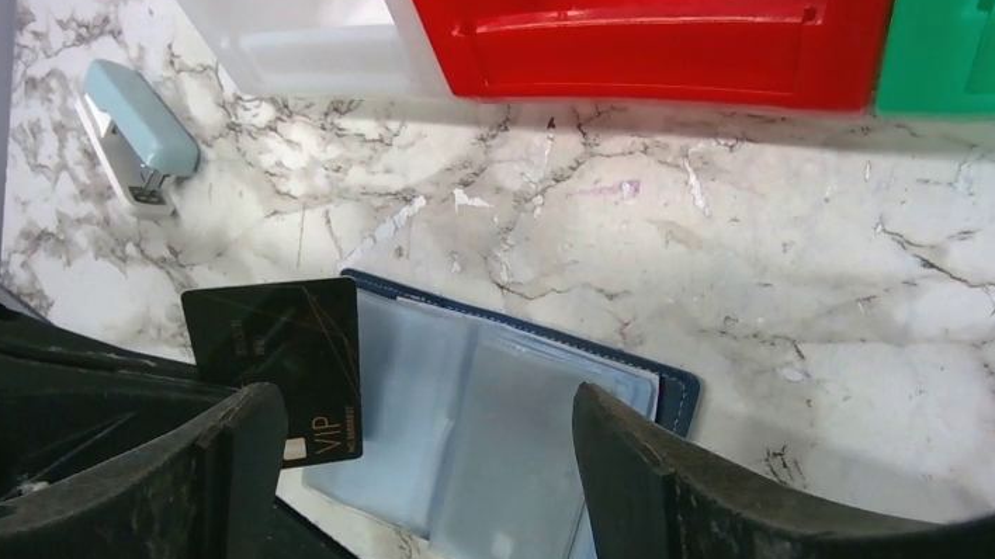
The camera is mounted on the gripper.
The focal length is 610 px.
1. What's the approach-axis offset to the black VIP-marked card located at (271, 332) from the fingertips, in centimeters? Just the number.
4.4
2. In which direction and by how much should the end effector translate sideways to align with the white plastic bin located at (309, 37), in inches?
left by 1.8
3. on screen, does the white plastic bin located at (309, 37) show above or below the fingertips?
above
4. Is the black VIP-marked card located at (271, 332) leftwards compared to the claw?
yes
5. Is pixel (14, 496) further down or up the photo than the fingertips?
down
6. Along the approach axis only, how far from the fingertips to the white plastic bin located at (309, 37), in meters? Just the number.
0.147
